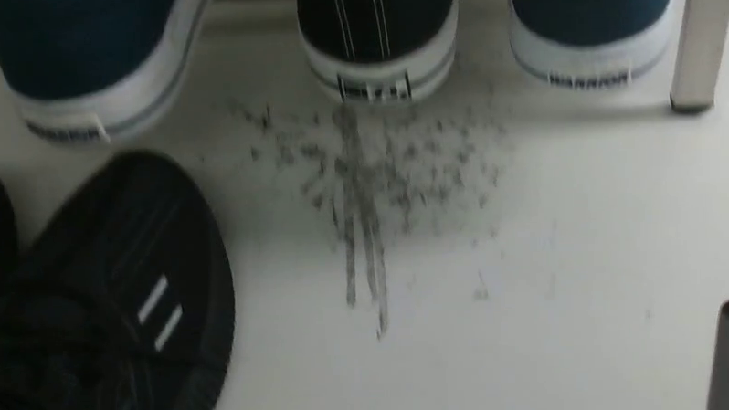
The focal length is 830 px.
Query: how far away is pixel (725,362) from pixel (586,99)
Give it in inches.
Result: 14.7 inches
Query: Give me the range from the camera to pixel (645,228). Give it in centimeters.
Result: 39.4 centimeters
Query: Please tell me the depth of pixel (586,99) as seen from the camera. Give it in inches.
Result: 17.9 inches
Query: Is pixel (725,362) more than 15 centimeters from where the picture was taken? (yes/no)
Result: no
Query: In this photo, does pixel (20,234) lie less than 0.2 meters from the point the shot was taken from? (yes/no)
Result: no
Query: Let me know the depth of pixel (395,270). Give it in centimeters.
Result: 40.2 centimeters
